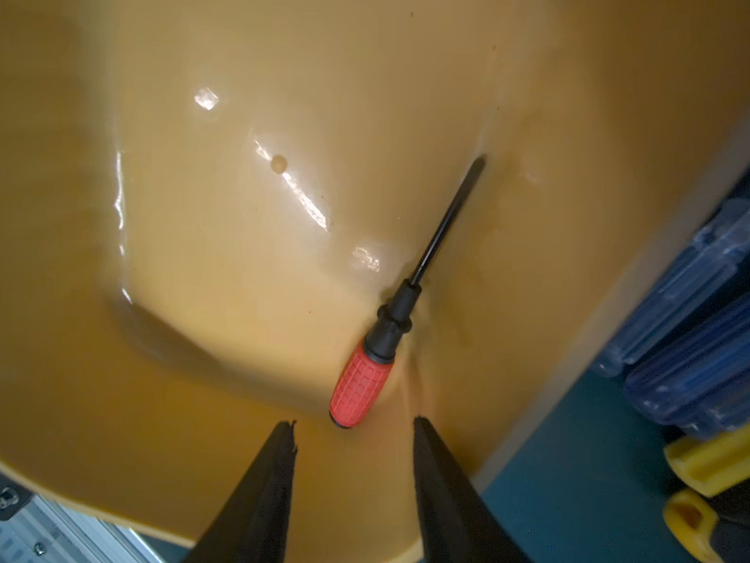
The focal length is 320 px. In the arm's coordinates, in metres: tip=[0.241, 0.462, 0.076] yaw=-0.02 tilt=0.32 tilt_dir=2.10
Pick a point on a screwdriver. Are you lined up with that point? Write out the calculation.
Screwdriver: at (362, 385)
Where the gripper would land: (363, 378)
Offset right in the image ≈ -0.001 m
Offset up in the image ≈ -0.003 m
Image right, in the arm's axes = (cos(yaw), sin(yaw)) = (cos(-0.02), sin(-0.02)) = (1.000, -0.020)
Image up, in the arm's axes = (-sin(yaw), cos(yaw)) = (0.020, 1.000)
Move = offset right · image right + offset up · image up = -0.001 · (1.000, -0.020) + (-0.003) · (0.020, 1.000) = (-0.001, -0.003) m
New position = tip + move = (0.241, 0.462) + (-0.001, -0.003) = (0.240, 0.459) m
Distance to move = √((-0.001)² + (-0.003)²) = 0.003 m
Lined up (within 0.02 m)? 0.003 < 0.02, so yes
